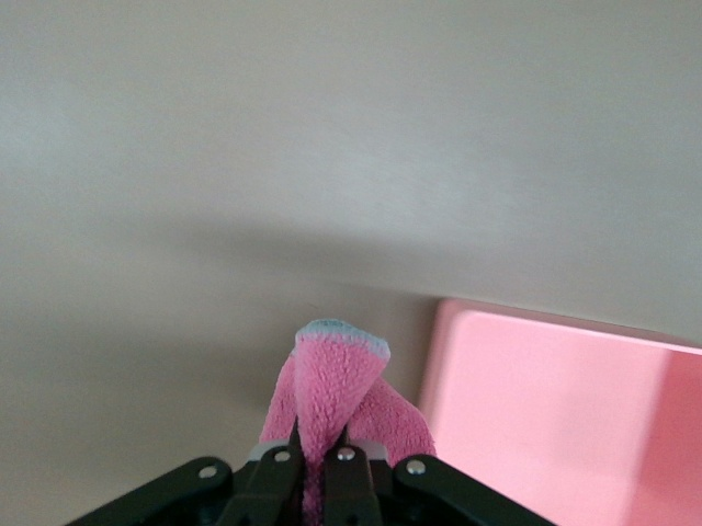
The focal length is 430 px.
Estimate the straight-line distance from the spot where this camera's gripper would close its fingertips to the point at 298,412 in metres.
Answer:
0.026

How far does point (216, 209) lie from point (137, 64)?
0.497 feet

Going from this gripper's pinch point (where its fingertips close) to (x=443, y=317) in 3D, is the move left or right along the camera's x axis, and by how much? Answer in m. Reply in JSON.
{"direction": "right", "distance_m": 0.096}

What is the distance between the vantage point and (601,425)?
0.414 m

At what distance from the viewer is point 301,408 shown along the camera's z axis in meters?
0.140

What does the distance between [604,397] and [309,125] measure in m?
0.385

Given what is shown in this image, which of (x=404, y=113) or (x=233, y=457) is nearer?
(x=404, y=113)

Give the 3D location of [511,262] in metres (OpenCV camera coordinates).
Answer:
(0.149, -0.002, 0.400)

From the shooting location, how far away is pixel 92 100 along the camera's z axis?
0.393m

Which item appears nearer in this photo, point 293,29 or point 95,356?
point 293,29

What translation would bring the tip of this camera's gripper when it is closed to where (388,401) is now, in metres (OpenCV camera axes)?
(0.025, -0.004, 0.009)

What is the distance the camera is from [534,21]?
376mm

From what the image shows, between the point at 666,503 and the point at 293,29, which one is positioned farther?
the point at 666,503

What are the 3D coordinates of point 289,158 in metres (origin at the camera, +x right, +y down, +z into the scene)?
(-0.060, -0.099, 0.395)

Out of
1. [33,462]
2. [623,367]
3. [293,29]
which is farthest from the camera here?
[33,462]

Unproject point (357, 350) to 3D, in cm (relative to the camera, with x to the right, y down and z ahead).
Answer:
(0.1, 3.0, 14.8)

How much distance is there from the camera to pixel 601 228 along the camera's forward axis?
0.395 meters

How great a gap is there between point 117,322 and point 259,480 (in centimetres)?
37.6

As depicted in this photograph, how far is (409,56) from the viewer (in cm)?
38.2

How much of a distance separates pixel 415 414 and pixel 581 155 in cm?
32.5

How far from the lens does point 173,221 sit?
0.404m

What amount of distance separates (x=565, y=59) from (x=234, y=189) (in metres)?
0.324

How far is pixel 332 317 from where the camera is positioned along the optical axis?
410 millimetres

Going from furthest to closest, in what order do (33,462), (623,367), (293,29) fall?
(33,462)
(623,367)
(293,29)

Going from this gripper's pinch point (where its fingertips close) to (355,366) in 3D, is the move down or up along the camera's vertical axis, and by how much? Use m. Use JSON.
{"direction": "up", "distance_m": 0.025}

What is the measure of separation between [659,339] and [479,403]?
0.600 feet

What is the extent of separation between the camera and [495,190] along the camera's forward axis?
1.289 ft
